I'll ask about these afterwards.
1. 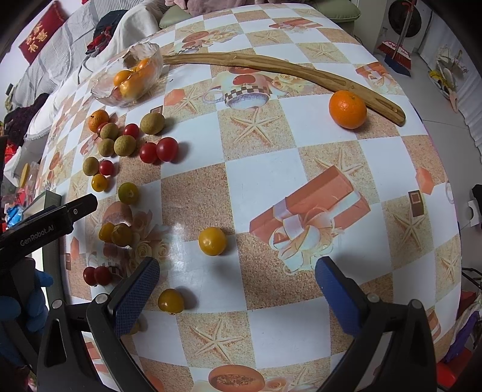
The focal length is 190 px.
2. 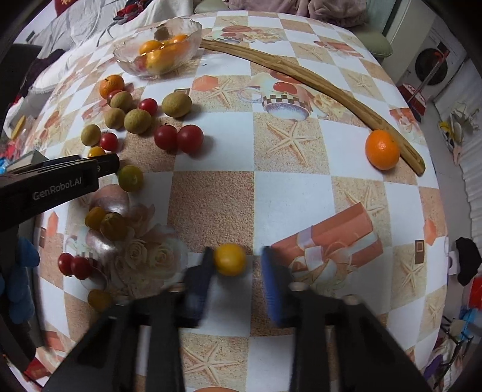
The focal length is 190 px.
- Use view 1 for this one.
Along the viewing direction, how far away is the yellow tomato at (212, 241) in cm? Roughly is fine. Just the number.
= 13
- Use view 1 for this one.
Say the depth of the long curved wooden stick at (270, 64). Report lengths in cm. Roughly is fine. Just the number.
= 17
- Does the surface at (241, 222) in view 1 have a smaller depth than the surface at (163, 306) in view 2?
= No.
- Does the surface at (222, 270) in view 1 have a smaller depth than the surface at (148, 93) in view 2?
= Yes.
